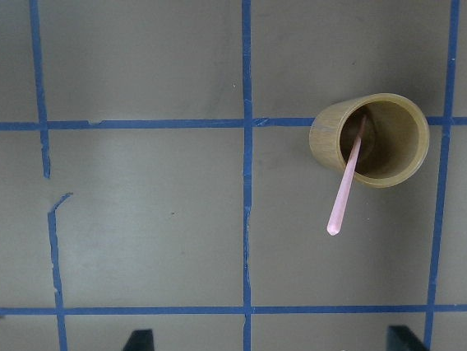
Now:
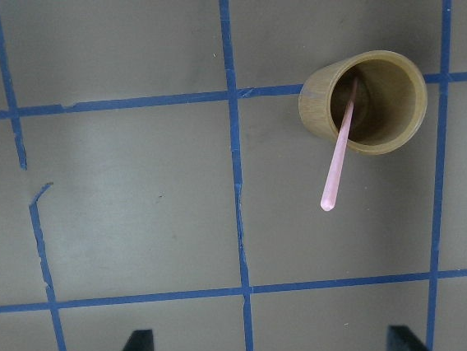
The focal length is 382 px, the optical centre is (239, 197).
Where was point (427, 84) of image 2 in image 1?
[430, 126]
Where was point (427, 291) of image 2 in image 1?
[423, 323]
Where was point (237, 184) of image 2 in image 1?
[246, 207]
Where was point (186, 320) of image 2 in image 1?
[187, 335]
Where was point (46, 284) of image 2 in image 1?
[56, 290]
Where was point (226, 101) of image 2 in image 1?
[242, 129]
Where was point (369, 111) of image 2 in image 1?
[375, 147]
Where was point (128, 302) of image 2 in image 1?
[133, 314]
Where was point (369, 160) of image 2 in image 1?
[373, 192]
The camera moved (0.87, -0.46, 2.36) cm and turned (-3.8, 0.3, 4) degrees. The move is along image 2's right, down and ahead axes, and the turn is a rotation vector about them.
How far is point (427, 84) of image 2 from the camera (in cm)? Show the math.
Same point in image 1: (430, 126)
Lens distortion: small
With the camera's turn undone = (430, 126) rotated by (3.8, -0.3, -4) degrees = (424, 86)
Parallax in x = 424 − 427 = -3 px, too small to triangulate
Depth by eye ≈ 42.8 cm
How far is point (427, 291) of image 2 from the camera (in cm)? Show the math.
Same point in image 1: (423, 323)
Lens distortion: small
With the camera's turn undone = (423, 323) rotated by (3.8, -0.3, -4) degrees = (425, 283)
Parallax in y = 283 − 291 = -8 px, too small to triangulate
Depth by eye ≈ 48.9 cm
